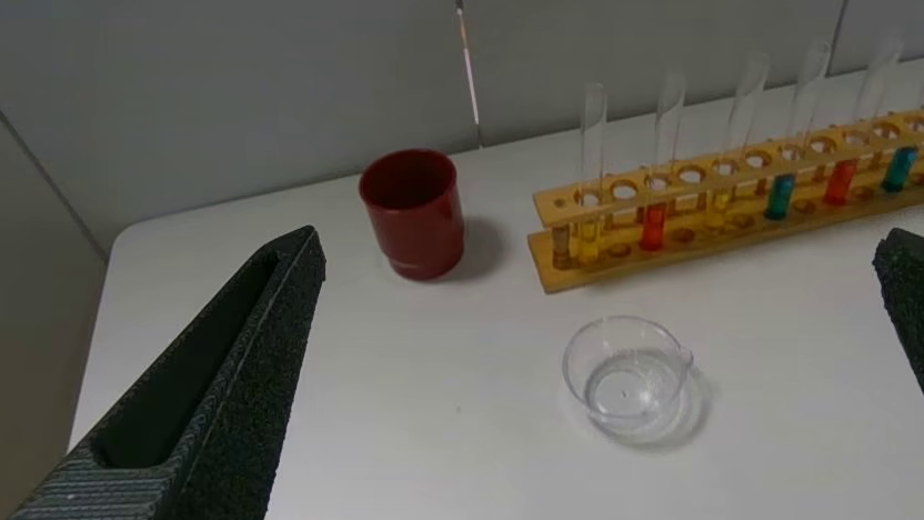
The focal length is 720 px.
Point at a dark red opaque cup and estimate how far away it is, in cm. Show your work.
Pixel: (409, 179)
Edges: (396, 151), (441, 273)
Apparent size = √((441 − 396)² + (273 − 151)²) = 130 px
True size ≈ 11.1 cm
Distance from the camera = focal length × true size / apparent size = 720 × 11.1 / 130 = 61.5 cm
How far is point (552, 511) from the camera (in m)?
0.485
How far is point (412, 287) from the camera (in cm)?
62.3
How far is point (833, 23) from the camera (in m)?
0.752
